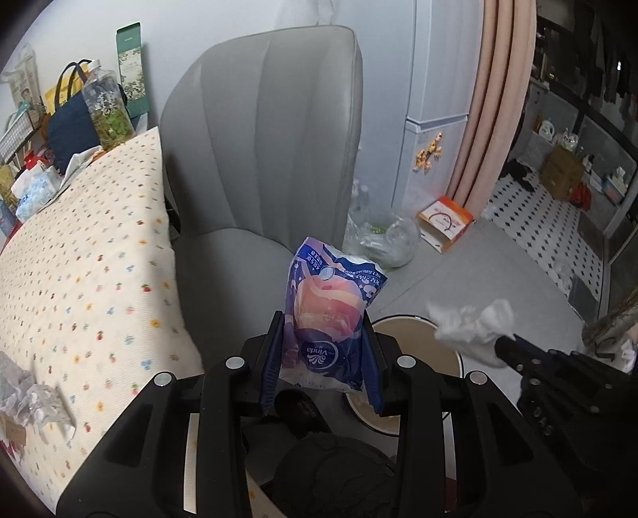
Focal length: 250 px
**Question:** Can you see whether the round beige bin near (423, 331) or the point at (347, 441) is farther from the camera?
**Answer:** The round beige bin near (423, 331)

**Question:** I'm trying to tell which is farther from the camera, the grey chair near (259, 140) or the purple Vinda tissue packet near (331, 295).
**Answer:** The grey chair

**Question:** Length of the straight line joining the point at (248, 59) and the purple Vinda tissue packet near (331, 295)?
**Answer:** About 495 mm

